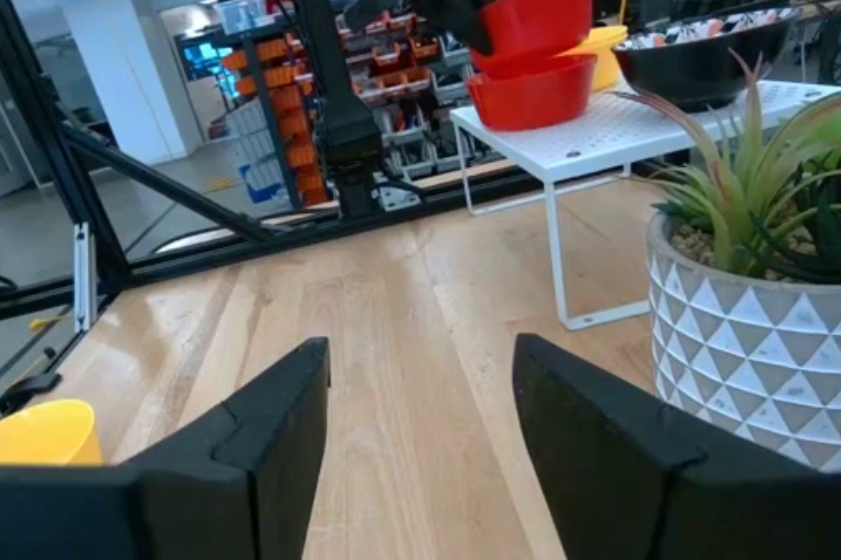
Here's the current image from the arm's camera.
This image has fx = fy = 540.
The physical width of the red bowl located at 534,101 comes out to 4.4 cm.
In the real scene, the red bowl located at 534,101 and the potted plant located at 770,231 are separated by 27.9 cm, point to point.
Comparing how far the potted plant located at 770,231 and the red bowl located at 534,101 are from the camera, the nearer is the potted plant.
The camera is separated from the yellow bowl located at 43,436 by 41.5 cm.
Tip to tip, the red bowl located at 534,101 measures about 10.1 cm.
